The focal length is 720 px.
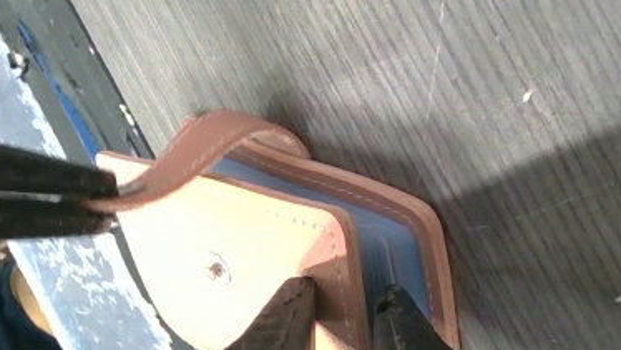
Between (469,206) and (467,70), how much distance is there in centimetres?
2.6

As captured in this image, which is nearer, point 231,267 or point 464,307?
point 464,307

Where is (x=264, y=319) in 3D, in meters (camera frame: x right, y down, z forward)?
(-0.007, 0.024, 0.117)

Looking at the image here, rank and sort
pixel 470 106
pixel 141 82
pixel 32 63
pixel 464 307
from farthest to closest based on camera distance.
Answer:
pixel 32 63, pixel 141 82, pixel 464 307, pixel 470 106

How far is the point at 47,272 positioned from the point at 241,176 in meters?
0.486

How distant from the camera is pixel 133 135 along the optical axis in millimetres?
273

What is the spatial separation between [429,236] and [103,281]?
31.4 cm

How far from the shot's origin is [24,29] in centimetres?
32.4

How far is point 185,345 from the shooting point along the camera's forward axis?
0.327 m

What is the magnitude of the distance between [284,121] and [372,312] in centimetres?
6.0

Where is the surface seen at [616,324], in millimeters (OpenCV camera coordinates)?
(49, 24, 110)

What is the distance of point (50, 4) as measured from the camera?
0.283 m

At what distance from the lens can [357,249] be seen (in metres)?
0.131

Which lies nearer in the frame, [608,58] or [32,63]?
[608,58]

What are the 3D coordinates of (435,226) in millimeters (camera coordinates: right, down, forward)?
(24, 10, 136)

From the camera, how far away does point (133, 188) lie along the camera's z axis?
0.506 feet

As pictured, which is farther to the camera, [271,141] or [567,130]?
[271,141]

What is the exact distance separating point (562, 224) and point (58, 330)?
0.679 m

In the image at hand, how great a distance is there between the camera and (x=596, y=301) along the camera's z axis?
11.1 centimetres

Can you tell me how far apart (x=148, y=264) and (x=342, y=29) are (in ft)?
0.344

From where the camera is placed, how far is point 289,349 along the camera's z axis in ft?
0.339

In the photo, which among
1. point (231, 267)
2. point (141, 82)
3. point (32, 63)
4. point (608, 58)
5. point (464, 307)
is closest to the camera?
point (608, 58)

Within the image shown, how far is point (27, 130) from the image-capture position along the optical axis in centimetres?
40.2
